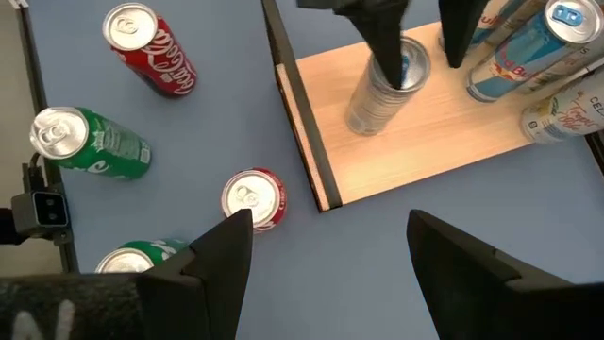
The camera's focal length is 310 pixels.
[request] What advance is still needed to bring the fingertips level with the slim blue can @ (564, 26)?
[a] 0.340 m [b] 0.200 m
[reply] b
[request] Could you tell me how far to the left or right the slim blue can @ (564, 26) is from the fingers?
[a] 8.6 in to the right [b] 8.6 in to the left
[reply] a
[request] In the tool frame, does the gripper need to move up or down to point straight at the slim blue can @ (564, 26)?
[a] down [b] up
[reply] b
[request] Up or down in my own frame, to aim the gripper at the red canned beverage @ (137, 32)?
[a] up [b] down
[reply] a
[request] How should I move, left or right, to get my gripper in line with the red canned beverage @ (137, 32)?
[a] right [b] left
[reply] b
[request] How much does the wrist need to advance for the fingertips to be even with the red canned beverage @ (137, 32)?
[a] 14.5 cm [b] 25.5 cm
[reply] b
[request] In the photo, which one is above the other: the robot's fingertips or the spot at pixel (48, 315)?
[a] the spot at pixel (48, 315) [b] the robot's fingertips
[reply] b
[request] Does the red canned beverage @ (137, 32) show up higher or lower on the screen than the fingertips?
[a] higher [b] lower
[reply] a
